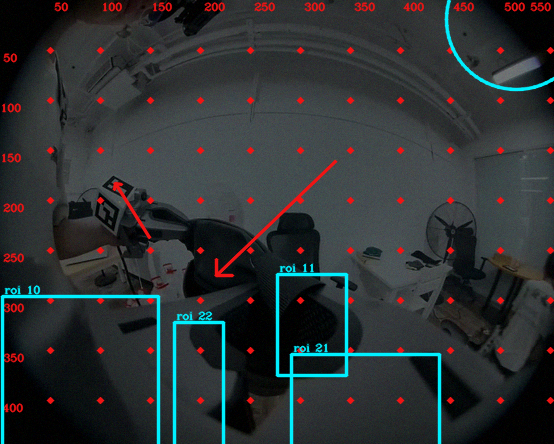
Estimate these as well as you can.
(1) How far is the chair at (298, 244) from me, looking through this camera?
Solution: Its depth is about 116 cm.
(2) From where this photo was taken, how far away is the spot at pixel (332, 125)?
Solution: The spot at pixel (332, 125) sits about 117 cm away.
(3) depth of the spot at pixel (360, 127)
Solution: The depth is 116 cm.
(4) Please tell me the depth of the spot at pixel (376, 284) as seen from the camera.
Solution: 130 cm, roughly.
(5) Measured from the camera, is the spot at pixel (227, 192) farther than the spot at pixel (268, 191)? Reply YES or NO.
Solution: NO
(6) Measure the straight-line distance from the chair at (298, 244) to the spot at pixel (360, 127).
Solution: Straight line: 148 cm.
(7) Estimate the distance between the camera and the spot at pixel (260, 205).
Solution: The camera is 127 cm from the spot at pixel (260, 205).
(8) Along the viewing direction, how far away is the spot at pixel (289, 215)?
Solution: Roughly 117 cm.
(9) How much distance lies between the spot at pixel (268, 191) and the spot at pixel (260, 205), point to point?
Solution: My estimate is 16 cm.
